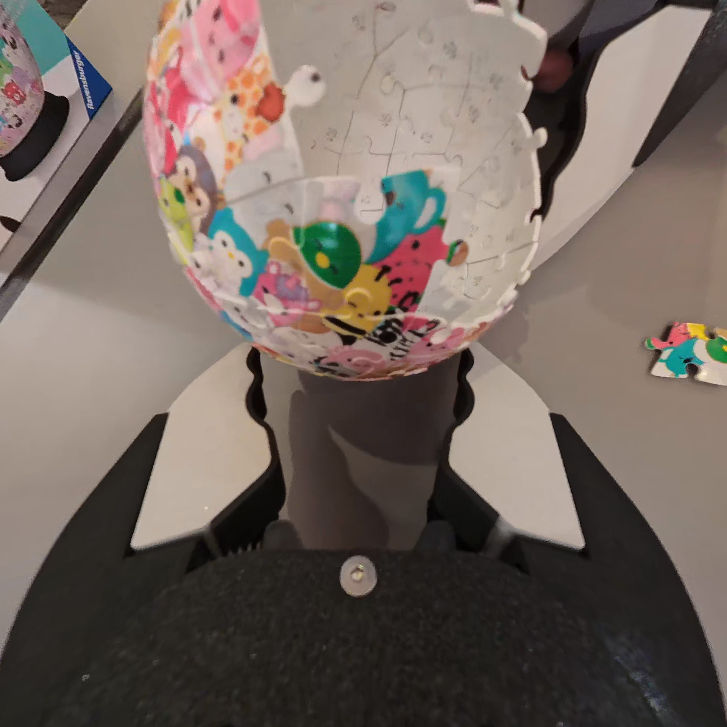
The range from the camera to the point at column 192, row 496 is 65 millimetres.
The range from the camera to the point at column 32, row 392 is 208 millimetres.
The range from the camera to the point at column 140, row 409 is 189 millimetres.
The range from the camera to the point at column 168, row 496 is 65 millimetres.
